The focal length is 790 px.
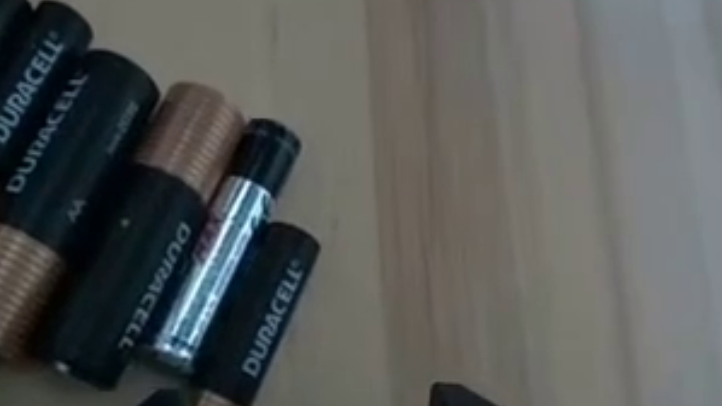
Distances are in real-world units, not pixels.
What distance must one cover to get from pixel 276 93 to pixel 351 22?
0.022 metres

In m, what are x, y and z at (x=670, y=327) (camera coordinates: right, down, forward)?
(0.060, 0.025, 0.165)

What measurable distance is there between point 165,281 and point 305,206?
0.108 feet

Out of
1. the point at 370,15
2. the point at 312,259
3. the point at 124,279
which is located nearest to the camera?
the point at 124,279

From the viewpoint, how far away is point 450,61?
6.32 inches

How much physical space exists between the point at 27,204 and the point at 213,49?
0.047 m

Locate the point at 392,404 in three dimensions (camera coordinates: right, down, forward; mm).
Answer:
(5, 34, 135)

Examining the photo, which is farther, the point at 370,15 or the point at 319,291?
the point at 370,15

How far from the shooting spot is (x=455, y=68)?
161 millimetres

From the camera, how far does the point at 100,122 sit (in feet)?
0.375

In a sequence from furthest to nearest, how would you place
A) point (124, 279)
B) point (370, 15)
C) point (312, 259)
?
point (370, 15)
point (312, 259)
point (124, 279)

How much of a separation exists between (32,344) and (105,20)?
0.187 ft

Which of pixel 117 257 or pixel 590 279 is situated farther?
pixel 590 279

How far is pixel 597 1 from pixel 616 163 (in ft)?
0.117

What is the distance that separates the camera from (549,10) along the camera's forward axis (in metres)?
0.175

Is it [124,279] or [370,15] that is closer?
[124,279]

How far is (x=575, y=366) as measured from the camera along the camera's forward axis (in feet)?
0.503

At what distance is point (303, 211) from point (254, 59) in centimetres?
2.9

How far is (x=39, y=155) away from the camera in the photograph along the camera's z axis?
11.0 cm

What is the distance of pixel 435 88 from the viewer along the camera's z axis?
0.157 meters

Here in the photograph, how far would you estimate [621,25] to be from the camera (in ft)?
0.598

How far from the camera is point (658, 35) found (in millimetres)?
186

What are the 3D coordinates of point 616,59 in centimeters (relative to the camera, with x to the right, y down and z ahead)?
(5.2, -2.9, 17.9)
